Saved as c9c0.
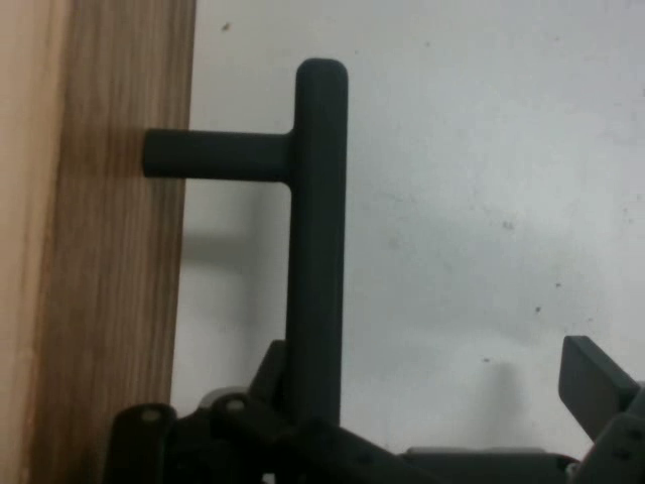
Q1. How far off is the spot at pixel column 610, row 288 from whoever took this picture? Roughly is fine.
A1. 23 centimeters from the camera.

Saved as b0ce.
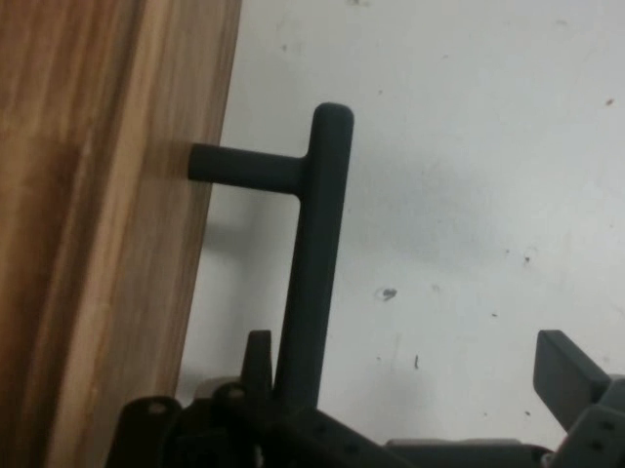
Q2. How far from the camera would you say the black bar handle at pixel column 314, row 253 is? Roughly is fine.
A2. Maybe 20 centimeters.

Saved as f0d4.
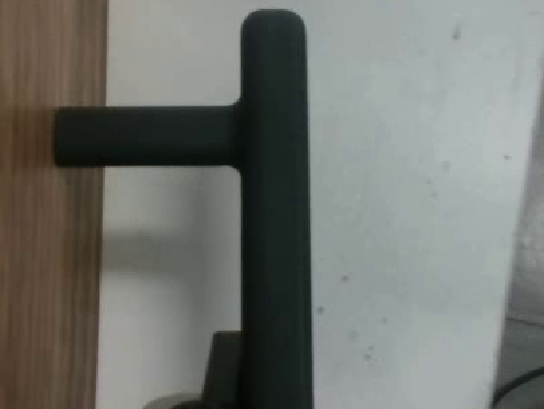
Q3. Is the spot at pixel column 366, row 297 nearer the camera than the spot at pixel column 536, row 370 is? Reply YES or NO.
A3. YES

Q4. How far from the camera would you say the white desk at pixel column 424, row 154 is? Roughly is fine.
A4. About 25 centimeters from the camera.

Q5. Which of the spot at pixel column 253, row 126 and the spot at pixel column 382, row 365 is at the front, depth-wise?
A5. The spot at pixel column 253, row 126 is nearer.

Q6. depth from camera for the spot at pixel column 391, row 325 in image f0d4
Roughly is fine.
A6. Roughly 24 centimeters.

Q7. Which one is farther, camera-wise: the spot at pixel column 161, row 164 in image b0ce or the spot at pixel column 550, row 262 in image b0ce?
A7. The spot at pixel column 550, row 262 in image b0ce is more distant.

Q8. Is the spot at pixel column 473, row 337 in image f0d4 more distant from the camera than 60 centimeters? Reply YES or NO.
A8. NO

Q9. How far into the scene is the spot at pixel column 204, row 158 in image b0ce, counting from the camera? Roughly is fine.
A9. Depth: 21 centimeters.

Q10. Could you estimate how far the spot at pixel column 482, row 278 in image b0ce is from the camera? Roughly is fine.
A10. Roughly 27 centimeters.

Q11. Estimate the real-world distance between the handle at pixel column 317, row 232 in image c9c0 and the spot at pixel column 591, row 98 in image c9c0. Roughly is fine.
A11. Estimated: 16 centimeters.

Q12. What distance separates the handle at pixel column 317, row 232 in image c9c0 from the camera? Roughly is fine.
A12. Close to 14 centimeters.

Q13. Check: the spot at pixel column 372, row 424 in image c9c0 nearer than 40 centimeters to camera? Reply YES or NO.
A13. YES

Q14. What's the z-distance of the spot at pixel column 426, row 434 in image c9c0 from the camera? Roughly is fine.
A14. That's 23 centimeters.

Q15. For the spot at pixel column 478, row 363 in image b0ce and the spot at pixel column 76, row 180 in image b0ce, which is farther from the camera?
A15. The spot at pixel column 478, row 363 in image b0ce sits farther back.

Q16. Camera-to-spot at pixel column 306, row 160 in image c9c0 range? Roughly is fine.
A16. Depth: 14 centimeters.

